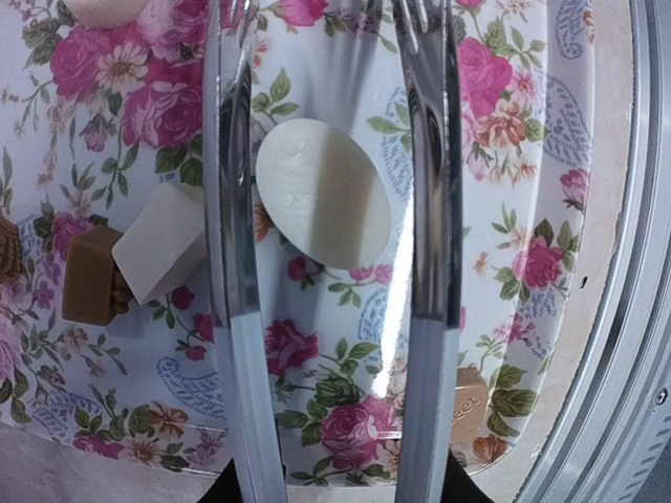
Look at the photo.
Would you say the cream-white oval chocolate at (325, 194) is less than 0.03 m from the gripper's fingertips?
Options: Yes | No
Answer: No
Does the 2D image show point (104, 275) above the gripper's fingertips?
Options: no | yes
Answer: yes
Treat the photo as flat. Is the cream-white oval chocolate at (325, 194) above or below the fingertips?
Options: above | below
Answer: above
